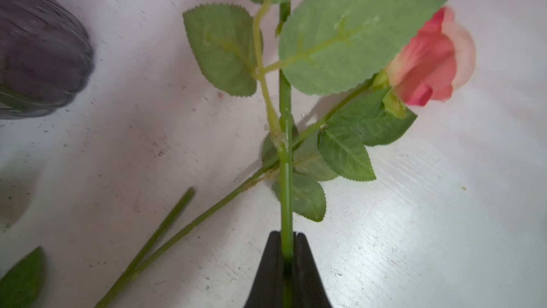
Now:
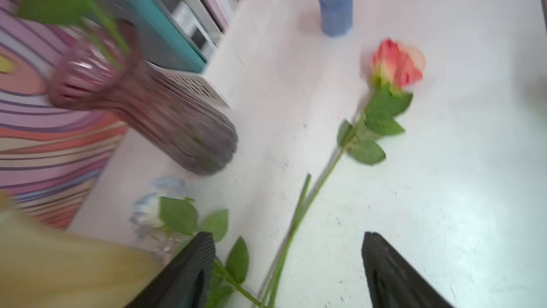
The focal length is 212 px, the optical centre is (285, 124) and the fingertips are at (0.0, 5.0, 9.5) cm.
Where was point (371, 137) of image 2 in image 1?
[316, 170]
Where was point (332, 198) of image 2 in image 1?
[214, 244]
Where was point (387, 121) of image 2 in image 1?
[354, 150]
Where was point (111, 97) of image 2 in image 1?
out of view
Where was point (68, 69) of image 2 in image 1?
out of view
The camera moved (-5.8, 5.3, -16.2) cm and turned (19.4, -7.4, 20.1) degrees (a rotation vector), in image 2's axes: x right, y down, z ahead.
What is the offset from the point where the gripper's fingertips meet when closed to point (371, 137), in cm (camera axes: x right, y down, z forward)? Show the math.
Same point in image 1: (316, 170)
Lens distortion: small
Corrected for the turn = (316, 170) rotated by (-19.4, 7.4, -20.1) degrees = (381, 234)
Parallax in y = 234 − 137 = 97 px
Pixels from centre = 234 − 124 = 110 px
Depth = (focal length × move down − pixels from centre × move ahead) / parallax = (212 × 5.3 − 110 × (-16.2)) / 97 = (1123.6 − (-1782)) / 97 = 2905.6 / 97 = 30.0 cm
Right of the camera ≈ 12.1 cm
Down from the camera ≈ 1.6 cm
Offset = (right, down, depth) − fingertips = (12.1, 1.6, 30.0) − (0.0, 5.0, 9.5) = (12.1, -3.4, 20.5) cm
Is that point where the fingertips would close? no
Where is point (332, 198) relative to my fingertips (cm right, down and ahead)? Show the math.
Same point in image 1: (214, 244)
Lens distortion: small
Corrected for the turn = (214, 244) rotated by (-19.4, 7.4, -20.1) degrees = (298, 381)
Parallax in y = 381 − 198 = 183 px
Pixels from centre = 381 − 124 = 257 px
Depth = (focal length × move down − pixels from centre × move ahead) / parallax = (212 × 5.3 − 257 × (-16.2)) / 183 = (1123.6 − (-4163.4)) / 183 = 5287 / 183 = 28.9 cm
Right of the camera ≈ 6.3 cm
Down from the camera ≈ 9.4 cm
Offset = (right, down, depth) − fingertips = (6.3, 9.4, 28.9) − (0.0, 5.0, 9.5) = (6.3, 4.4, 19.4) cm
Is that point where the fingertips would close? no
